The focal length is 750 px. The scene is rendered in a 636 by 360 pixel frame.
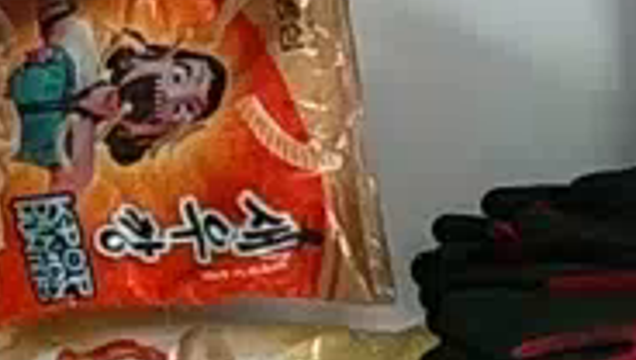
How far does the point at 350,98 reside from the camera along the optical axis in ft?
1.05

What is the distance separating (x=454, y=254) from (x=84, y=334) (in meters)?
0.17

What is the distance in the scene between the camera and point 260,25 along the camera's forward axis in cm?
31.3

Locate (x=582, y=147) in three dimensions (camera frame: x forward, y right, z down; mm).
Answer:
(378, 124, -17)

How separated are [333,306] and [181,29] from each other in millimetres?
166

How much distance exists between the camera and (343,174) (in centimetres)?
31.8

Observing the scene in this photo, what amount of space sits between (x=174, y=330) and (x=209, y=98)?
118 millimetres

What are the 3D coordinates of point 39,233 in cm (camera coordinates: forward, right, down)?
(32.7, -12.5, 2.4)

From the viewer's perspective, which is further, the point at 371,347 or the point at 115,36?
the point at 371,347

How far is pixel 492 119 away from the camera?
37.8 centimetres

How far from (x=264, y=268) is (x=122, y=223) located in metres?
0.07

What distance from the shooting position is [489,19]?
1.207 feet

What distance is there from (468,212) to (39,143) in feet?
0.69

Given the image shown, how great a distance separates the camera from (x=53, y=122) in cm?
31.7

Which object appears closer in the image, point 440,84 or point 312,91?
point 312,91

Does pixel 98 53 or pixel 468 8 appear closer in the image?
pixel 98 53

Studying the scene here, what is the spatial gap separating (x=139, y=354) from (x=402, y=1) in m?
0.21

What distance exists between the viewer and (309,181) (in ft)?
1.03

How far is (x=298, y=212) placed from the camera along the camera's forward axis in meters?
0.32

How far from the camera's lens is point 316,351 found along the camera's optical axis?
0.36 metres

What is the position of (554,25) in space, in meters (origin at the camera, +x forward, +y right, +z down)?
(0.366, 0.109, -0.073)
